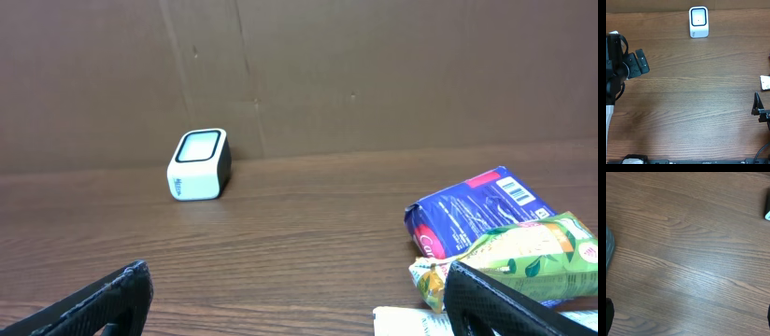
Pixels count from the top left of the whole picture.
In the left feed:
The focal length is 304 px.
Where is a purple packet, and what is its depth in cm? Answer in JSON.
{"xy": [477, 210], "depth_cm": 29.4}
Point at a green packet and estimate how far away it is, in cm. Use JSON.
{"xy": [523, 257], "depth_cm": 22.0}
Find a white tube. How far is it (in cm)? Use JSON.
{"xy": [410, 321], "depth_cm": 25.2}
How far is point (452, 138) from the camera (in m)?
0.592
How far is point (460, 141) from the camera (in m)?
0.592
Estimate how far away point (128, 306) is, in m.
0.083
